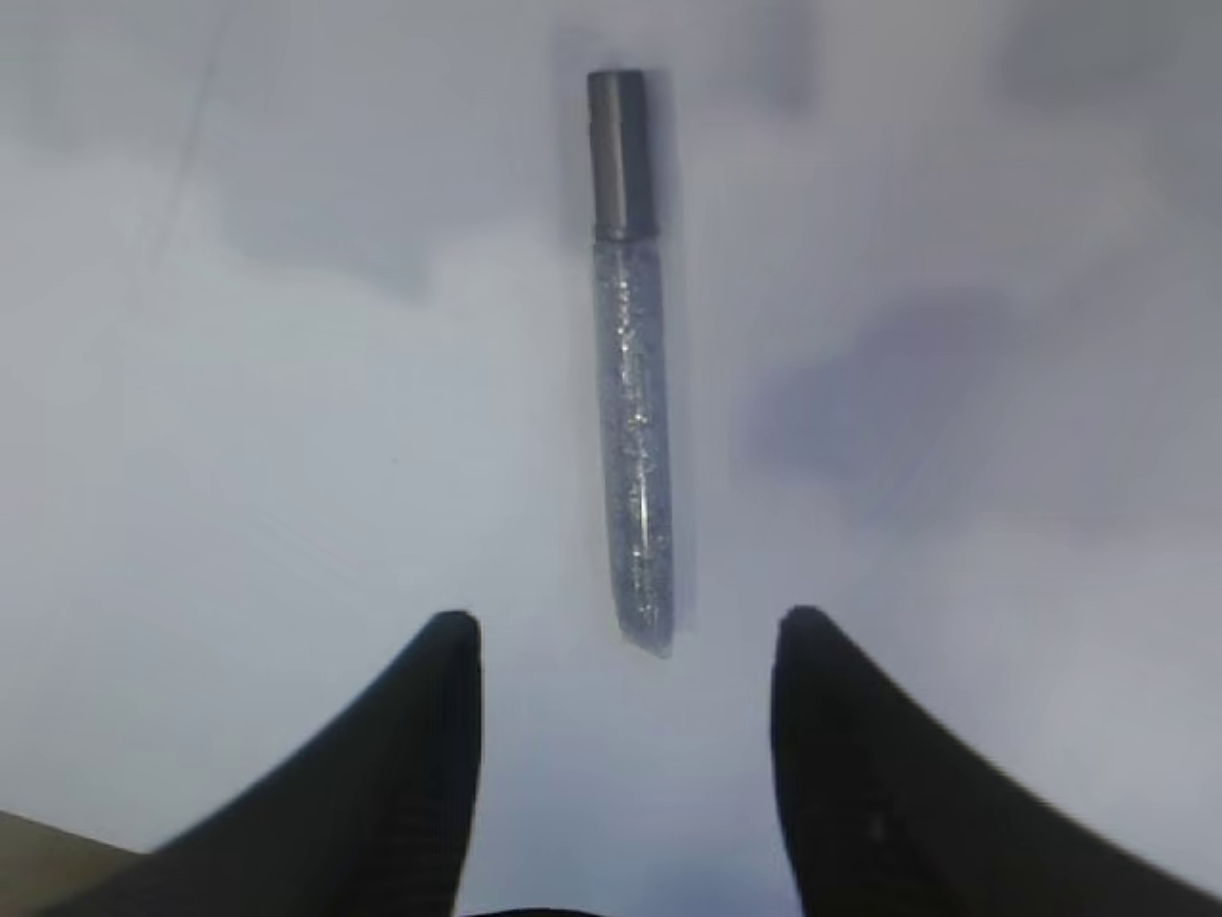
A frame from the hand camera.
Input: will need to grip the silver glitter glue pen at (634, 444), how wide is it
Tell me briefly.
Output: Somewhere near 1.4 cm.
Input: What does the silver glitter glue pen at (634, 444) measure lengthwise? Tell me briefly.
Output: Around 12.9 cm, longest side.
